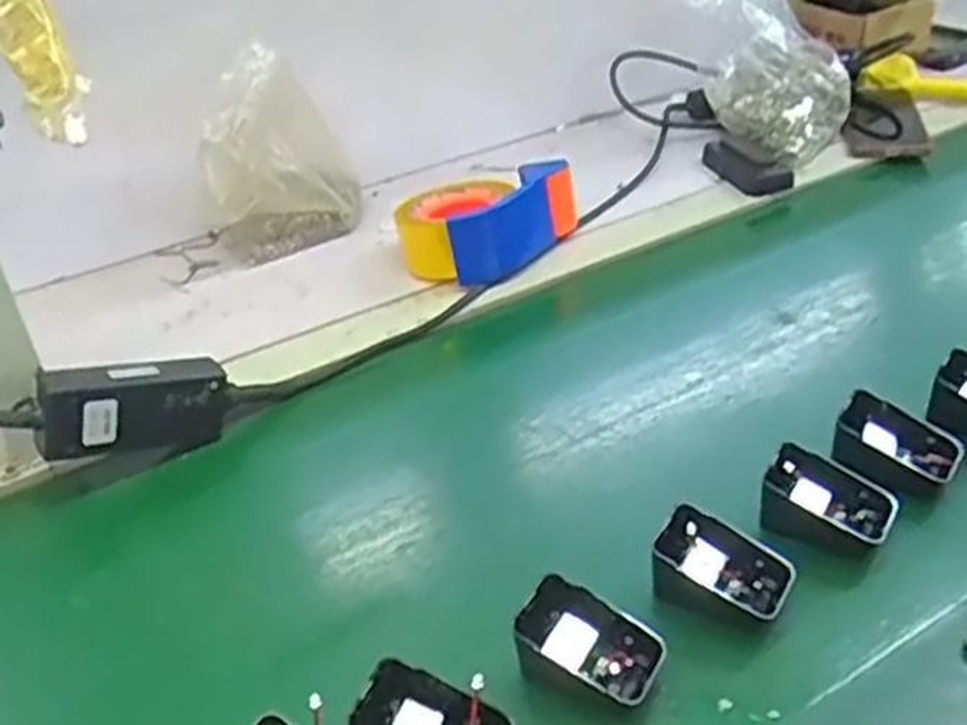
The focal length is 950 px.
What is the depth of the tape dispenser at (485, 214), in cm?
82.5
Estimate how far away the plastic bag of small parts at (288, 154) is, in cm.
84.6
